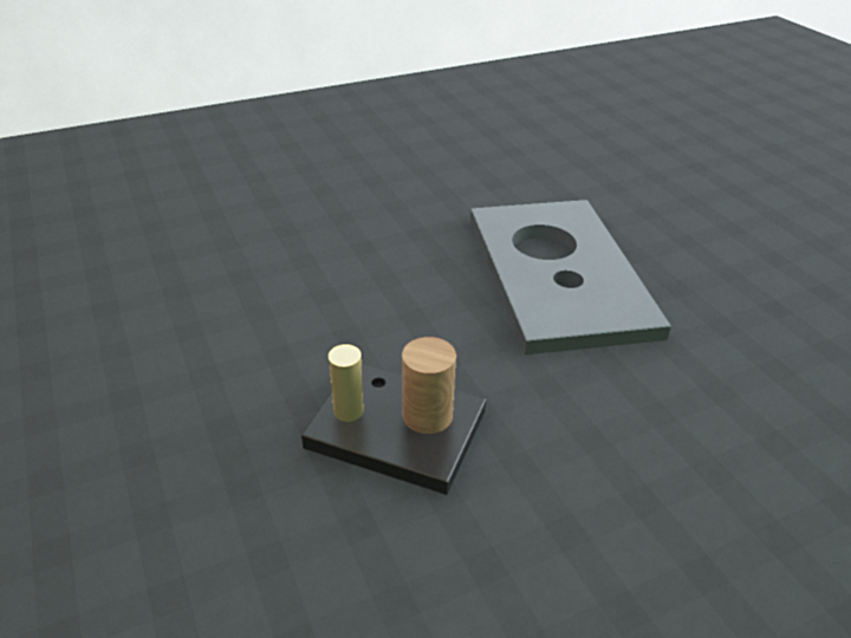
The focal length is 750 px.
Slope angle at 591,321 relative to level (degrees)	0 degrees
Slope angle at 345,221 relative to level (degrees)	0 degrees
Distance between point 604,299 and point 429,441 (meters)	0.152 metres
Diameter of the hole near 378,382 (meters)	0.008 metres
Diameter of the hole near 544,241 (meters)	0.042 metres
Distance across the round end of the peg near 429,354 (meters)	0.025 metres
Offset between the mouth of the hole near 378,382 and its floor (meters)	0.004 metres
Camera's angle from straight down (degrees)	51 degrees
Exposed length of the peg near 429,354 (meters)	0.040 metres
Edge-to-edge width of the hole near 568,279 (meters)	0.019 metres
